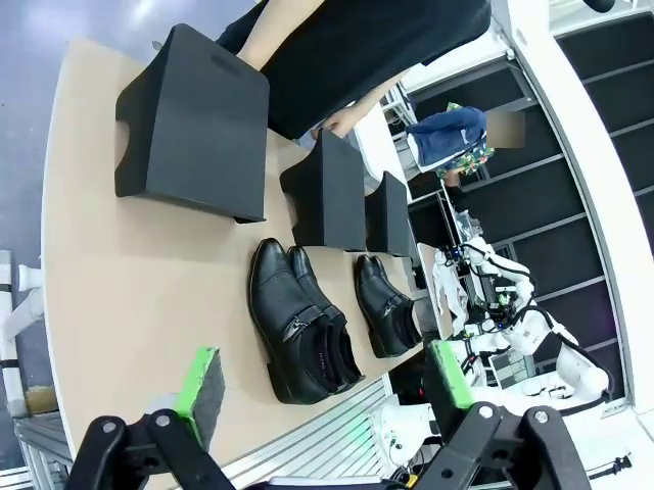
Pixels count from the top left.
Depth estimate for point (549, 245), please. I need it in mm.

Somewhere near 4256 mm.

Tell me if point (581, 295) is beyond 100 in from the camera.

yes

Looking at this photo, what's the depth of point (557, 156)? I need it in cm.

About 421.9 cm.

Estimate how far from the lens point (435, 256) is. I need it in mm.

2549 mm or so.

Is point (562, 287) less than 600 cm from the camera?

yes

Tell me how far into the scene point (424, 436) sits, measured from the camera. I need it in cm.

Around 103.5 cm.

